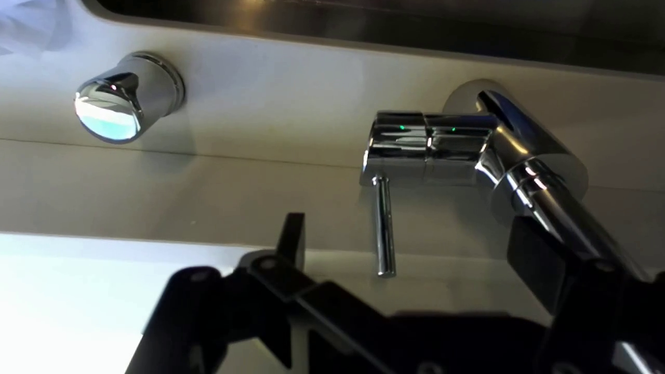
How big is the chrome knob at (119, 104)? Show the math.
True size: about 7.1 cm
Endpoints: (85, 127), (174, 68)
Apparent size = sqrt((174 - 85)^2 + (127 - 68)^2) = 107 px
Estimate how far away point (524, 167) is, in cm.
20.6
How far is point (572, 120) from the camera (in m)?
0.306
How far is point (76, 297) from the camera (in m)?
0.277
